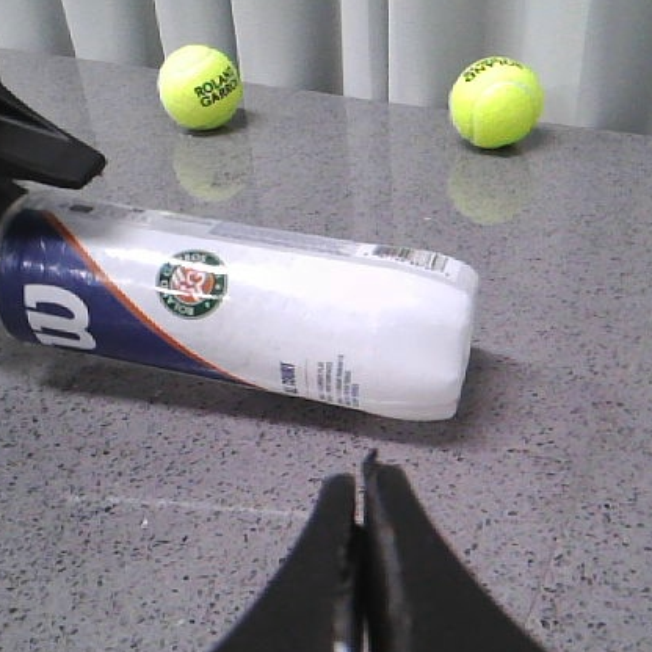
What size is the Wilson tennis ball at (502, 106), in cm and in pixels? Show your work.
True size ≈ 6.9 cm
Edge pixels: (457, 78), (534, 126)
Size in the image = sqrt((534 - 457)^2 + (126 - 78)^2) = 91 px
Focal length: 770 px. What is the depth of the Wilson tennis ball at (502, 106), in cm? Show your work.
Depth = focal length * true size / size in the image = 770 * 6.9 / 91 = 58.4 cm
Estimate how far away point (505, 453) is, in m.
0.329
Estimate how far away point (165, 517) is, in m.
0.308
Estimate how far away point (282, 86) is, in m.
0.756
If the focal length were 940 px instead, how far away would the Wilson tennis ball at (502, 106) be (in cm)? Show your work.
Depth = focal length * true size / size in the image = 940 * 6.9 / 91 = 71.3 cm
